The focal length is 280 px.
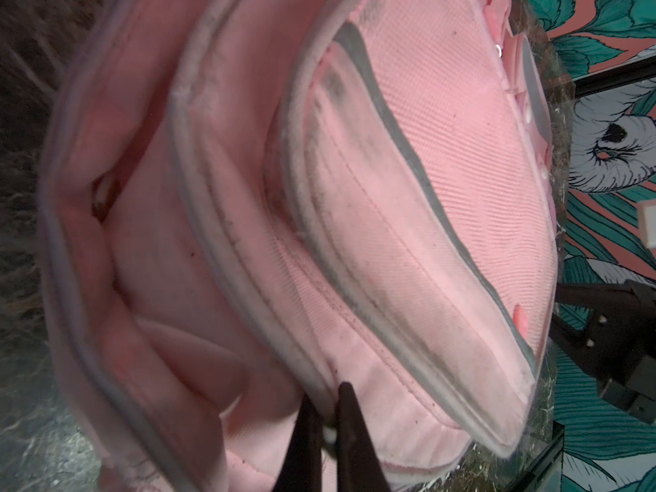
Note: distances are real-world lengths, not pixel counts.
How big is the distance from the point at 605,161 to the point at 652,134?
0.078 metres

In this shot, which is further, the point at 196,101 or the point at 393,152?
the point at 393,152

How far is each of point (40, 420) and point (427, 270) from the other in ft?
0.554

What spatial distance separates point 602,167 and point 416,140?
793mm

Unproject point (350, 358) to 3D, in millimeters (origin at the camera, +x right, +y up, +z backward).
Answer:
(8, -37, -101)

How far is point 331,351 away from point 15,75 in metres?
0.157

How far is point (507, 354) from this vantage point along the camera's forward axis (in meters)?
0.139

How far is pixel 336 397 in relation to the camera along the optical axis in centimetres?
8.6

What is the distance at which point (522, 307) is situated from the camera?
17.7 cm

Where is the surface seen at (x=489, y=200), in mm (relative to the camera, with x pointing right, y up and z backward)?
(79, 21, -136)

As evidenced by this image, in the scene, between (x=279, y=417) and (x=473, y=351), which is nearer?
(x=279, y=417)

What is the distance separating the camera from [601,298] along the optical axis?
0.217 metres

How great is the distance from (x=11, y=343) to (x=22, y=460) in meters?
0.046

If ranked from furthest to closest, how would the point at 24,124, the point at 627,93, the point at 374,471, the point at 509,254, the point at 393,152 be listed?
1. the point at 627,93
2. the point at 509,254
3. the point at 24,124
4. the point at 393,152
5. the point at 374,471

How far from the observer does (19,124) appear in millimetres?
109

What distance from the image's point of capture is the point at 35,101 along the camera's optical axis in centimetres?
11.2

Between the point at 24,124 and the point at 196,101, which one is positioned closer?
the point at 196,101

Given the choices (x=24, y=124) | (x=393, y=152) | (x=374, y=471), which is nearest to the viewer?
(x=374, y=471)

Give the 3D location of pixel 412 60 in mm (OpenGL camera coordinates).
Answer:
(28, 59, -93)

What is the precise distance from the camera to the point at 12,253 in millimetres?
111

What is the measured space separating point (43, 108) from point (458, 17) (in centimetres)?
17.2

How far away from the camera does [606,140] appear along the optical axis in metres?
0.615

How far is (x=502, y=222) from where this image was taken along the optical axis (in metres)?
0.149
